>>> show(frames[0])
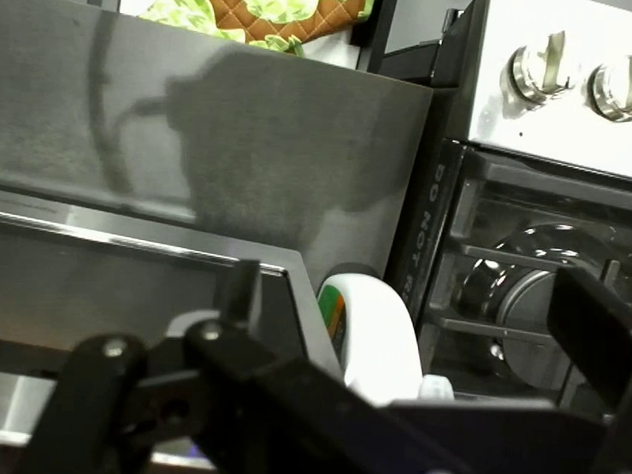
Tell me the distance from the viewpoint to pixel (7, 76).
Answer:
Its depth is about 42.7 cm.
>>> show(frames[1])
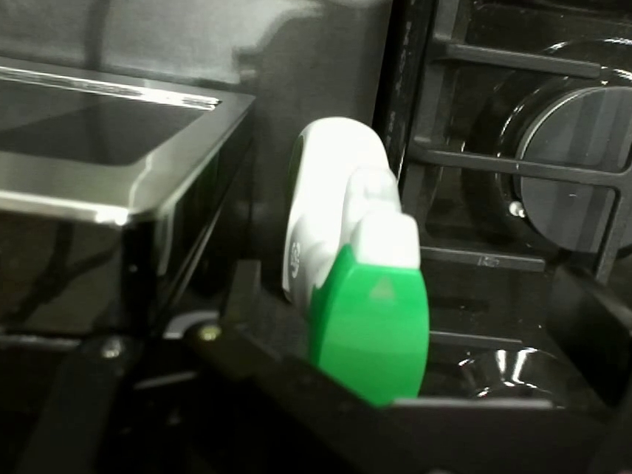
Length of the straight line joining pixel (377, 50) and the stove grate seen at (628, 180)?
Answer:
It's about 18.8 cm.
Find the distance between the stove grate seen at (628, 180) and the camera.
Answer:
Looks like 32.7 cm.
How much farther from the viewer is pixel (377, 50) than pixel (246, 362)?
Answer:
Roughly 29.3 cm farther from the camera.
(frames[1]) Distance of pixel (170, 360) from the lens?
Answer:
It's about 11.2 cm away.
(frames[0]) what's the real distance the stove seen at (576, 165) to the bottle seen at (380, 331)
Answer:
approx 20.0 cm
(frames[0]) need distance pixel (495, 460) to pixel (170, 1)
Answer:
I'd say 50.7 cm.
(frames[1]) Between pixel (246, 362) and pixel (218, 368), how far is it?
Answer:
Around 0.6 cm.
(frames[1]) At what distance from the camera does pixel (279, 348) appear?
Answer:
It's 46.6 cm away.
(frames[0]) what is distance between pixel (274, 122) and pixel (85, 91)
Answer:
Estimated: 15.5 cm.
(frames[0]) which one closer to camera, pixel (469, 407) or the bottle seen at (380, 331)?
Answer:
Closer: pixel (469, 407)
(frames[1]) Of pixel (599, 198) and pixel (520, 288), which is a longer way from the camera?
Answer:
That's pixel (520, 288).
